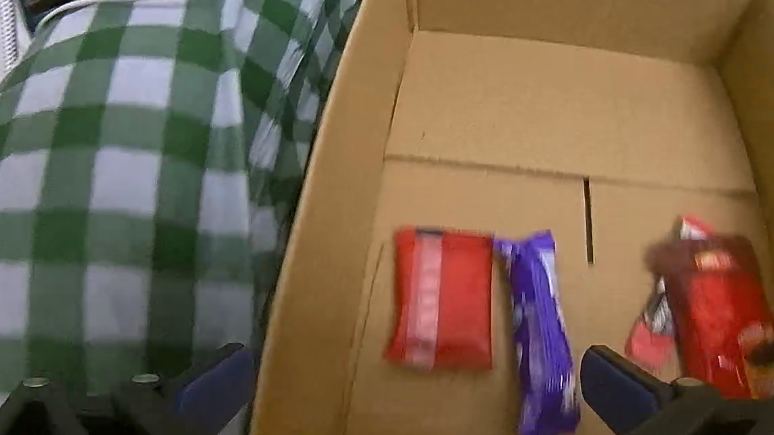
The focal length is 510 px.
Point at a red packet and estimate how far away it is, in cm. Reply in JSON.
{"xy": [441, 299], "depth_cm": 27.3}
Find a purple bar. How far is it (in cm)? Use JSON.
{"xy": [539, 337], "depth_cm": 24.4}
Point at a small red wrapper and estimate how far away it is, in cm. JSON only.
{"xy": [651, 337], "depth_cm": 25.9}
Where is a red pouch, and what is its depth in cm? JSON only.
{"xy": [726, 316], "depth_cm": 25.1}
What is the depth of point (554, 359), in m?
0.236
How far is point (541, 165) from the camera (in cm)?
32.6
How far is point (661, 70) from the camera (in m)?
0.364
